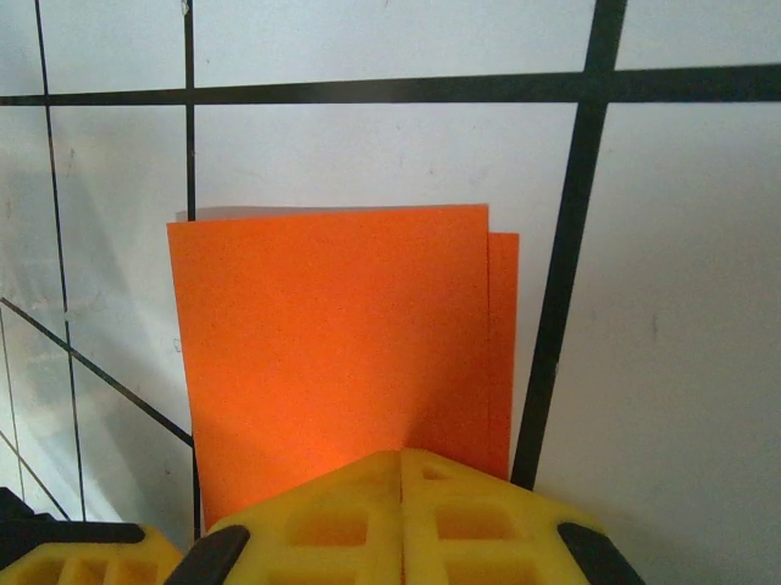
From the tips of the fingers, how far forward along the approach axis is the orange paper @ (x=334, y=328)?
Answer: 1.9cm.
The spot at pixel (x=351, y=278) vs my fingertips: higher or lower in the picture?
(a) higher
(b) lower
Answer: a
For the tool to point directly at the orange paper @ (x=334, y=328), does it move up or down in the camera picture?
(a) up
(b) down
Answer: a
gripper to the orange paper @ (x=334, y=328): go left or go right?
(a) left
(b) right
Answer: a
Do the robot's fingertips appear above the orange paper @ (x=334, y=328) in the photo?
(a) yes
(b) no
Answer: b
